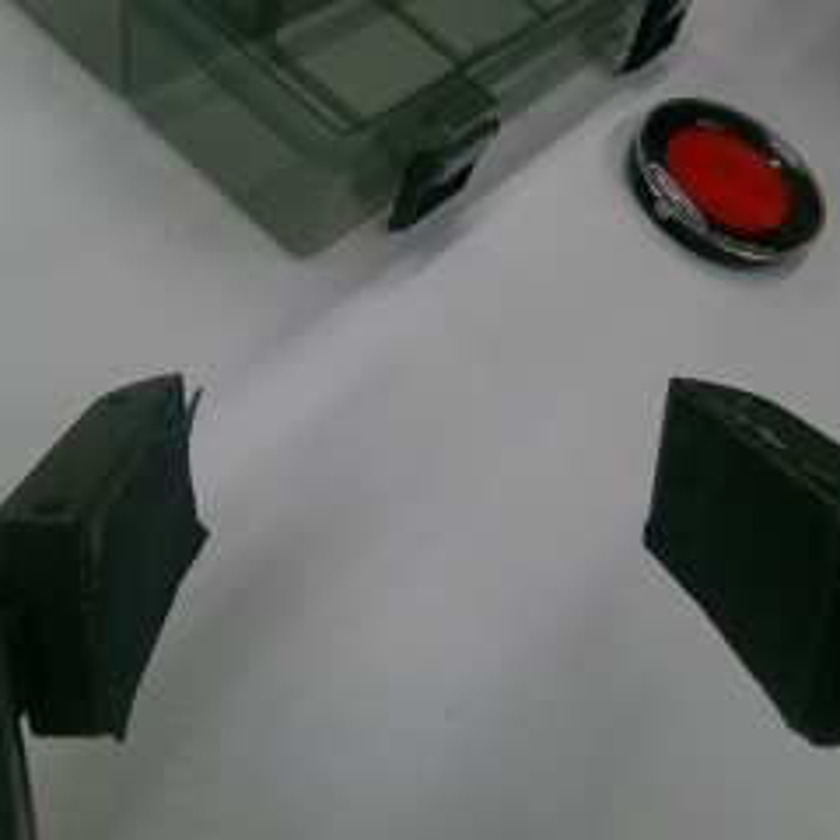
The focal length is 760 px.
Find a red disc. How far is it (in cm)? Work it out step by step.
Location: (729, 183)
Endpoints: (680, 131), (774, 225)
Apparent size = √((774 − 680)² + (225 − 131)²) = 133 px
Actual size ≈ 4.0 cm
Depth = focal length × actual size / apparent size = 760 × 4.0 / 133 = 22.9 cm
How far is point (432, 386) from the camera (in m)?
0.17
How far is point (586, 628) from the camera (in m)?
0.16
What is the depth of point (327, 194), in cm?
15.9
